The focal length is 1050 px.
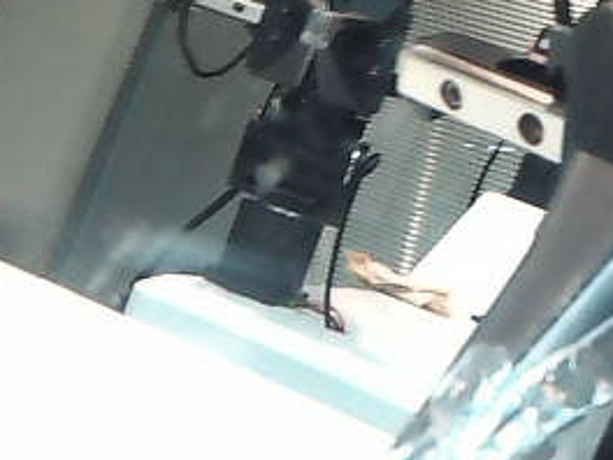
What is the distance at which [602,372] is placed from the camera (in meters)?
0.115

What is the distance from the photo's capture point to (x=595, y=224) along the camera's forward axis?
12.9 cm

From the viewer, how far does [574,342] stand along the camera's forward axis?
0.392 ft

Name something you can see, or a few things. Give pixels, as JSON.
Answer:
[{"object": "mirror", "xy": [128, 96]}]

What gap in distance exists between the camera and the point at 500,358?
0.119m
